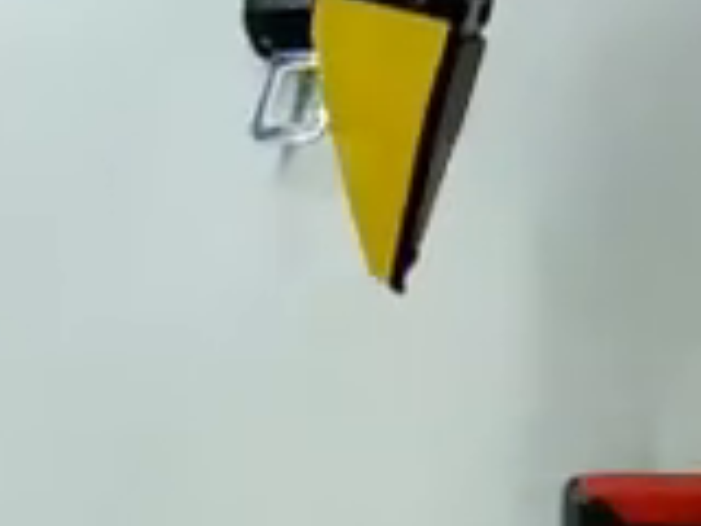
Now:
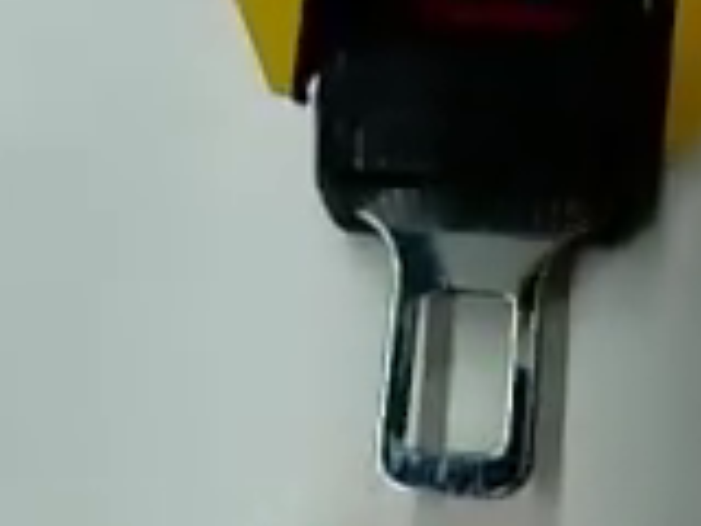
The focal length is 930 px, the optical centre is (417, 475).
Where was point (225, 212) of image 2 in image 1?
[80, 502]
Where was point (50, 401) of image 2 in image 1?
out of view
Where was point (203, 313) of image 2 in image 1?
out of view
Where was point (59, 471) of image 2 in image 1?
out of view
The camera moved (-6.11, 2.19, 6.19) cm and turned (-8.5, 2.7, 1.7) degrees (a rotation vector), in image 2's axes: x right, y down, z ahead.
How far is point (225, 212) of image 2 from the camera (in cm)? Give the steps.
In image 1: (80, 502)
Lens distortion: too large to triangulate
Depth by eye ≈ 15.2 cm
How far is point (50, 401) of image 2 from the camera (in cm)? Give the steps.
In image 1: out of view, so can't triangulate
Depth by eye ≈ 15.0 cm
